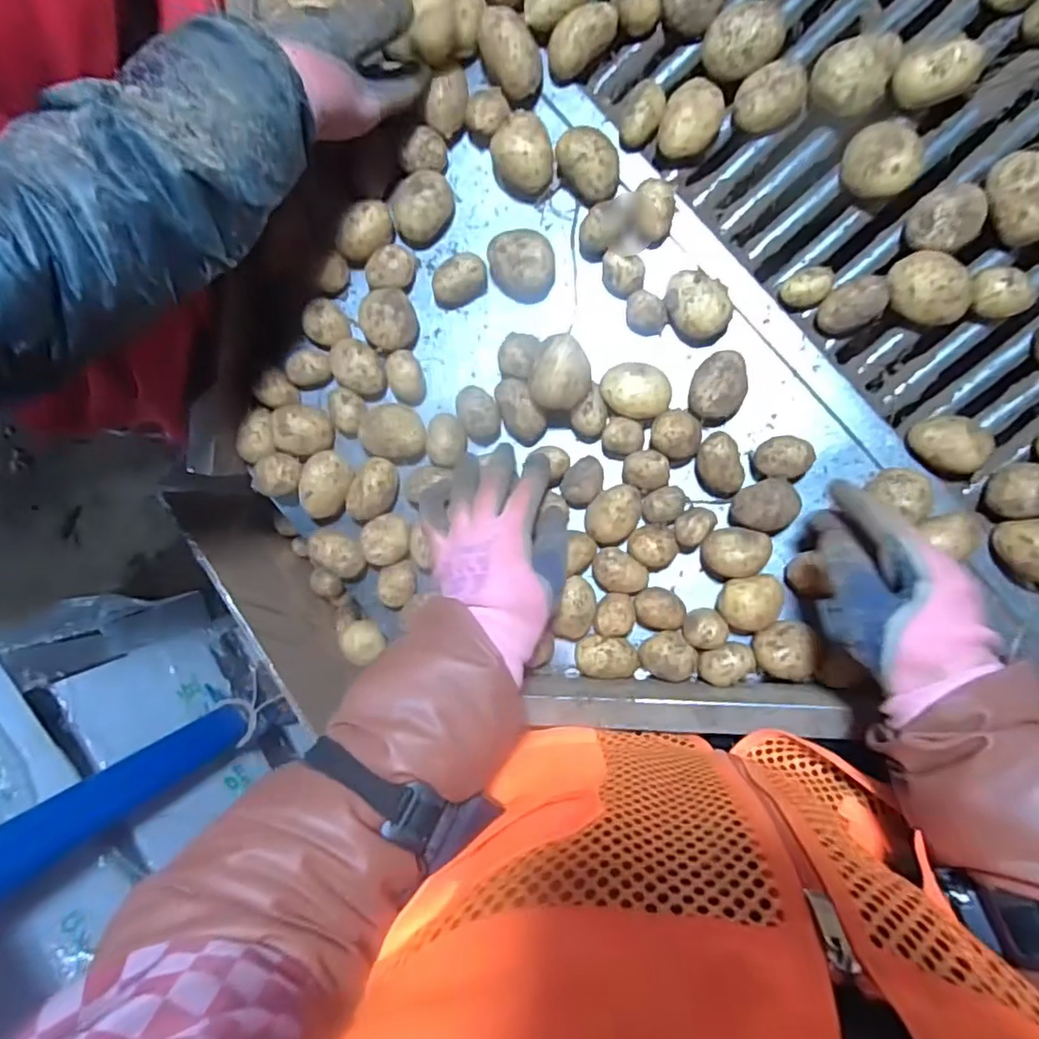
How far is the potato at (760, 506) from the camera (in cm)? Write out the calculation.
Edge pixels: (730, 506), (801, 506)
Actual span ~ 5.5 cm
Span in pixels = 801 - 730 = 71 px
Focal length ~ 600 px
Distance from the camera = focal length * actual span / span in pixels = 600 * 5.5 / 71 = 46.5 cm
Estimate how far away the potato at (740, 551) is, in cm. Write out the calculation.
Edge pixels: (699, 554), (771, 554)
Actual span ~ 5.7 cm
Span in pixels = 771 - 699 = 72 px
Distance from the camera = focal length * actual span / span in pixels = 600 * 5.7 / 72 = 47.5 cm
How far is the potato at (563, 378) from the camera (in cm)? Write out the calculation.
Edge pixels: (560, 334), (560, 413)
Actual span ~ 6.1 cm
Span in pixels = 413 - 334 = 79 px
Distance from the camera = focal length * actual span / span in pixels = 600 * 6.1 / 79 = 46.3 cm
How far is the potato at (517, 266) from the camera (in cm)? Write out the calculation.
Edge pixels: (520, 228), (520, 303)
Actual span ~ 6.1 cm
Span in pixels = 303 - 228 = 75 px
Distance from the camera = focal length * actual span / span in pixels = 600 * 6.1 / 75 = 48.8 cm
